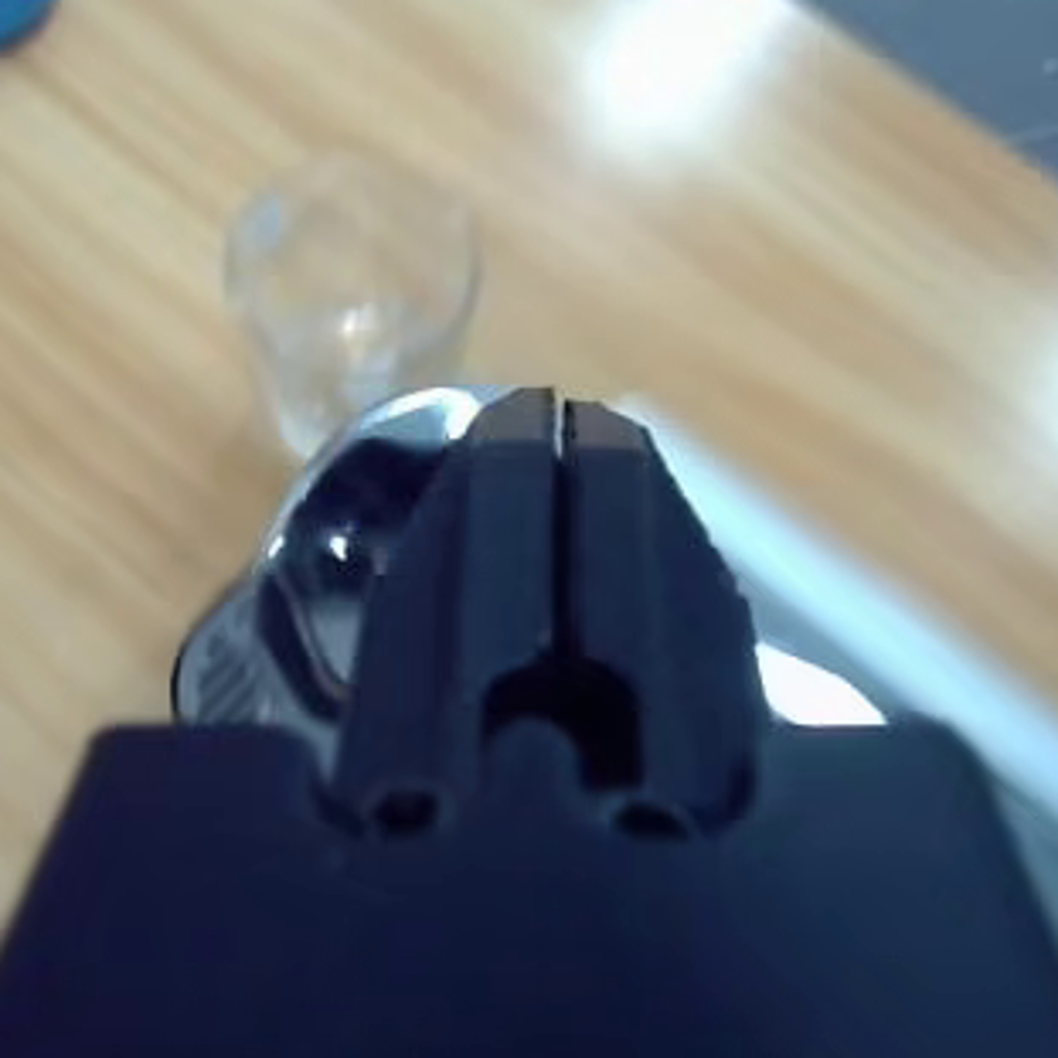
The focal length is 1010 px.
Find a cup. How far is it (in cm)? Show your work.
Position in the image: (348, 260)
Opposite edges: (254, 338), (470, 222)
Size in the image = √((470 − 254)² + (338 − 222)²) = 245 px
True size ≈ 8.2 cm
Distance from the camera = focal length × true size / size in the image = 1010 × 8.2 / 245 = 33.8 cm
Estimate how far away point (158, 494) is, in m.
0.343
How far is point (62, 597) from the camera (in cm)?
32.6
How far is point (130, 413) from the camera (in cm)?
35.1
